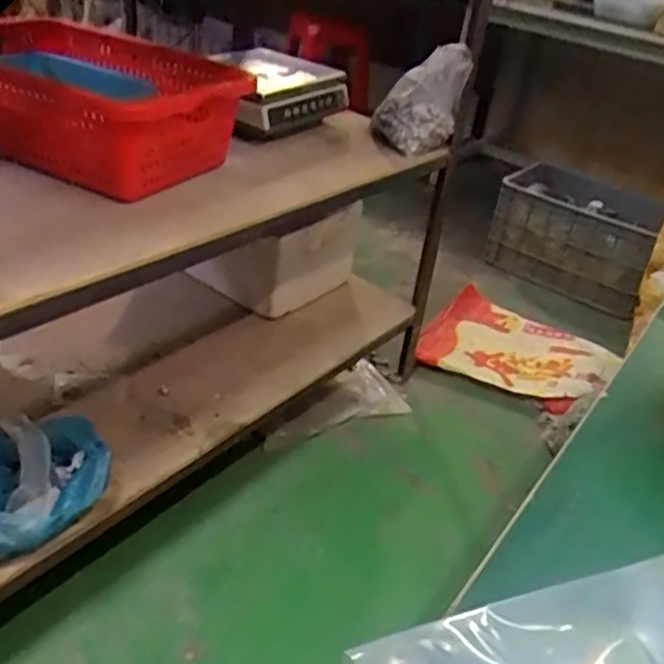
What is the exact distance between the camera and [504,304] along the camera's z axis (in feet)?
6.732

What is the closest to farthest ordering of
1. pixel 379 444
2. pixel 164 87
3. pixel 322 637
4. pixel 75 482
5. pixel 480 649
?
pixel 480 649 < pixel 75 482 < pixel 322 637 < pixel 164 87 < pixel 379 444

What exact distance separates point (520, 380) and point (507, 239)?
863mm

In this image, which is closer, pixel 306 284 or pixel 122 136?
pixel 122 136

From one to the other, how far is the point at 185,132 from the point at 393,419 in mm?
782

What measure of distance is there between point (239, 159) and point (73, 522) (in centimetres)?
68.6

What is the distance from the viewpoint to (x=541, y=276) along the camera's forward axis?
2.228 metres

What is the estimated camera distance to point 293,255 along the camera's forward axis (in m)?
1.539

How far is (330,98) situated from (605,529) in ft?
4.198

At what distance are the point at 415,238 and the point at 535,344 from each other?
0.784m

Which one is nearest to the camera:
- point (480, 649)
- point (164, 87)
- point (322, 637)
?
point (480, 649)

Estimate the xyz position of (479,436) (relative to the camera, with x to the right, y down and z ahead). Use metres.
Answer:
(0.336, 0.237, 1.566)

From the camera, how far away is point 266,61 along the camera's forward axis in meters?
1.534

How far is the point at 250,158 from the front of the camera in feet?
4.243

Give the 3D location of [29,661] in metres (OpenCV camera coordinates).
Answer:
(-0.447, 0.486, 1.017)

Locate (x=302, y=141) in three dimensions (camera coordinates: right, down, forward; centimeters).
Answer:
(-6.2, -40.6, 147.0)

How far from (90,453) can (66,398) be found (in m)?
0.229

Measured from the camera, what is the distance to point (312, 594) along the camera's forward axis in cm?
115.7

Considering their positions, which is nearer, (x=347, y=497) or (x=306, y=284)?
(x=347, y=497)

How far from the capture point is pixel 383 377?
170.4 cm

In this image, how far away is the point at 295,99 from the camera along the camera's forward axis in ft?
4.830

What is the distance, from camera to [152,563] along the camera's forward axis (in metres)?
1.170

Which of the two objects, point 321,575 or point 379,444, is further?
point 379,444
